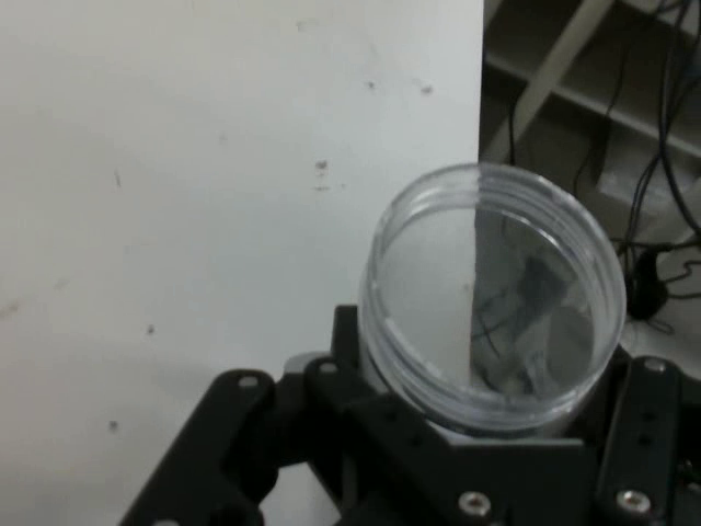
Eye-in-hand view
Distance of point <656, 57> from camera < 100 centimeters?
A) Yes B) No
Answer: B
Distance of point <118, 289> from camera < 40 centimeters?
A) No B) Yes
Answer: B
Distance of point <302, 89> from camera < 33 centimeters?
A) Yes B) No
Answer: B
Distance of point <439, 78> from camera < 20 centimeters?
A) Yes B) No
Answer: B
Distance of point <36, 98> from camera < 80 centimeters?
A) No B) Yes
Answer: B
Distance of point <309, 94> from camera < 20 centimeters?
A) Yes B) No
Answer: B
